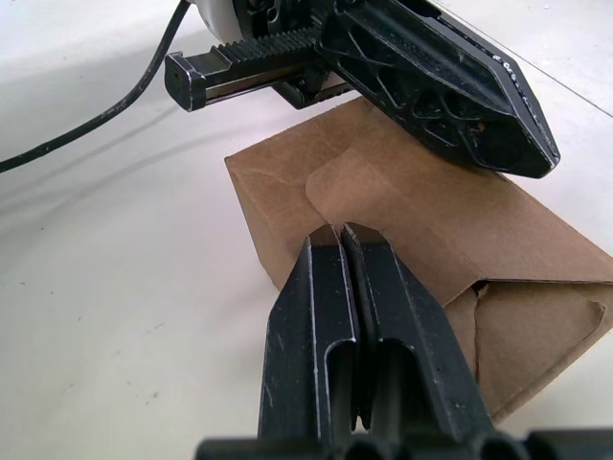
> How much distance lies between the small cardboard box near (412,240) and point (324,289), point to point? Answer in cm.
Approx. 4.2 cm.
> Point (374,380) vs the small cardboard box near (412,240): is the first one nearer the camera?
Yes.
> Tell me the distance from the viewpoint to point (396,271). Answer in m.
Approx. 0.073 m.
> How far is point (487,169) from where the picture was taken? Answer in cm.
Approx. 10.0 cm.
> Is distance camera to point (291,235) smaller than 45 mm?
No.
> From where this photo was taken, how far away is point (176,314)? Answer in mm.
Approx. 159 mm.
